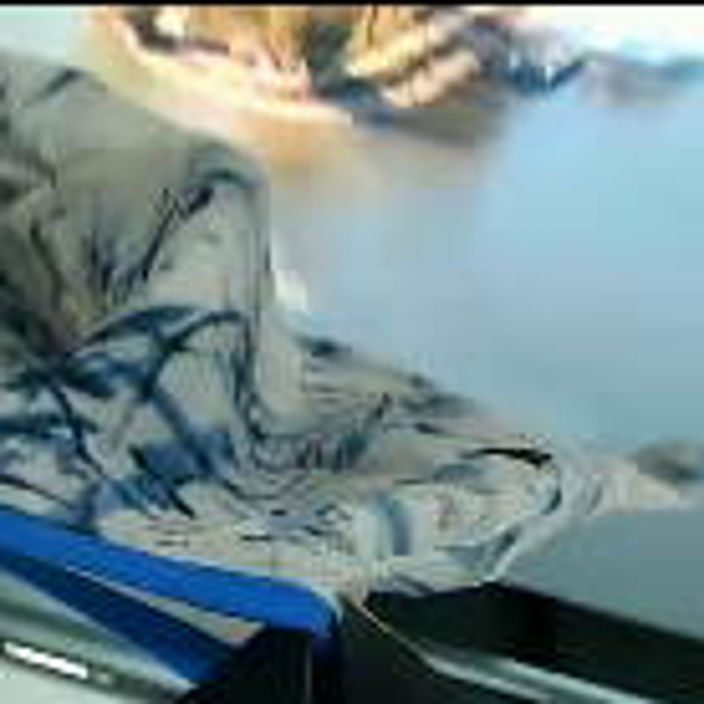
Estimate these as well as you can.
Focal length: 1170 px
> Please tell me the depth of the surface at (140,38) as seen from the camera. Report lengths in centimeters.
~58.8cm
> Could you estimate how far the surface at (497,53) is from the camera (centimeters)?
~56.9cm
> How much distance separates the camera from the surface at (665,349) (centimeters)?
~54.2cm
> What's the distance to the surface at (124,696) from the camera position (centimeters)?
~56.6cm
